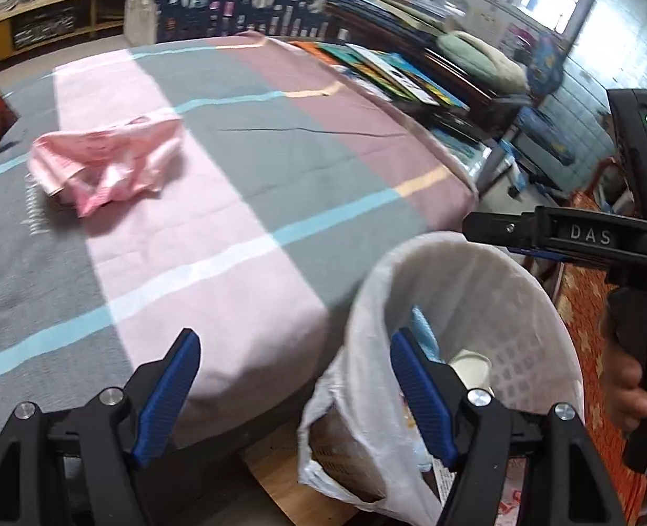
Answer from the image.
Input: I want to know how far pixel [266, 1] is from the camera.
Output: 125.2 cm.
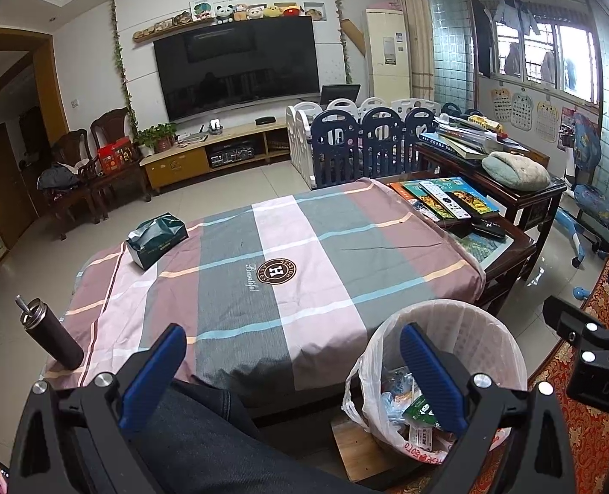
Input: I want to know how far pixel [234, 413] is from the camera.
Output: 31.6 cm.
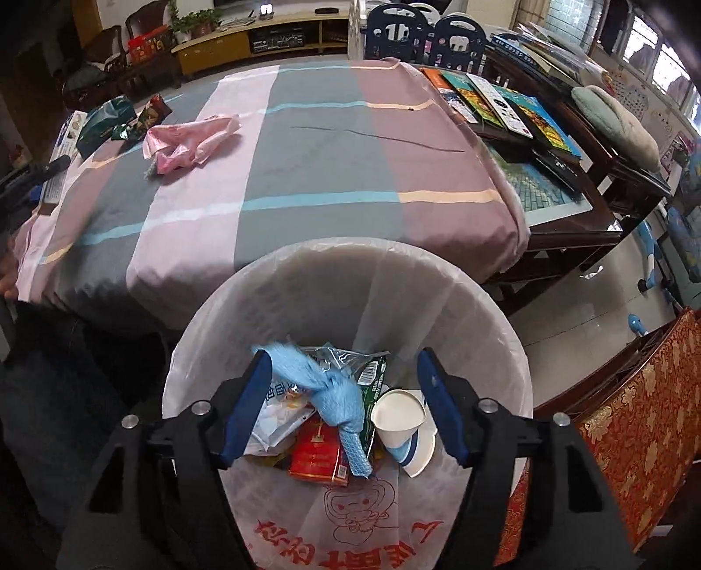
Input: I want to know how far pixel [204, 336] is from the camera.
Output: 17.9 cm.
